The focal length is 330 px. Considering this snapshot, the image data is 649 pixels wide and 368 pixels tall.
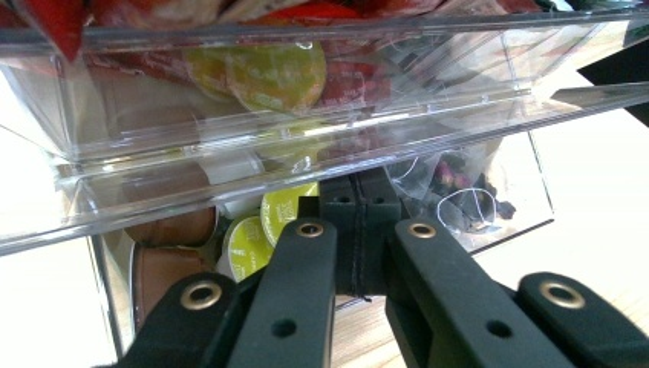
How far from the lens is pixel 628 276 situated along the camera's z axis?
30.2cm

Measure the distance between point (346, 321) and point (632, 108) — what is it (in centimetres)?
53.7

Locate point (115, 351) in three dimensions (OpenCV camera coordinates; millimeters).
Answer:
(-80, 64, 126)

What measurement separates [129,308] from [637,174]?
20.46 inches

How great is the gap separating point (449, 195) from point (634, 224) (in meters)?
0.263

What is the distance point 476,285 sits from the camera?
58 mm

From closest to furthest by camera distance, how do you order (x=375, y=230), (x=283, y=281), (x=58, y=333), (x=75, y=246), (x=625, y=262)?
(x=283, y=281) → (x=375, y=230) → (x=58, y=333) → (x=75, y=246) → (x=625, y=262)

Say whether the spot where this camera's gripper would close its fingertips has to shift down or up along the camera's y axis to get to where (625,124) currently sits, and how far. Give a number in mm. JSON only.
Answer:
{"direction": "up", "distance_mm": 82}

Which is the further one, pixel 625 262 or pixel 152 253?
pixel 625 262

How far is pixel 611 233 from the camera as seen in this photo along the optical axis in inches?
12.92

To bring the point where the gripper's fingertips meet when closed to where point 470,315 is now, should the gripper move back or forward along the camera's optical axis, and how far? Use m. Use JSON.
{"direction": "back", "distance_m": 0.060}

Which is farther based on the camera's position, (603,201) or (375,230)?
(603,201)

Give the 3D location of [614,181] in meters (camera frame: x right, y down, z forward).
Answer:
(0.330, -0.003, 0.375)

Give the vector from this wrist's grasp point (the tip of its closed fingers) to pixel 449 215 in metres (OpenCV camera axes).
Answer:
(0.074, 0.019, 0.113)

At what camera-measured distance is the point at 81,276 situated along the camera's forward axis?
216 millimetres

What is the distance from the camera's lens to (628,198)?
1.188ft

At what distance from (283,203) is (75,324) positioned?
15.6cm

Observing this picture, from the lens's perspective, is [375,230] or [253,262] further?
[253,262]

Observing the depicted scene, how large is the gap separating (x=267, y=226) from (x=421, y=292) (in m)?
0.109

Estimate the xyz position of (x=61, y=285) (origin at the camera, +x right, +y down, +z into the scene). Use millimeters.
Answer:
(-168, 65, 211)

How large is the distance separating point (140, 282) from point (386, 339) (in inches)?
6.52

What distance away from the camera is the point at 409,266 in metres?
0.068

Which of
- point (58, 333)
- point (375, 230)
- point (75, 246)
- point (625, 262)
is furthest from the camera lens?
point (625, 262)

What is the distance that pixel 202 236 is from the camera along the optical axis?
0.573ft

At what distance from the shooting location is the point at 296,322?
2.02 inches

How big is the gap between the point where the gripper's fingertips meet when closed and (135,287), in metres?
0.099

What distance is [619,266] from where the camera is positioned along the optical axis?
30.7cm
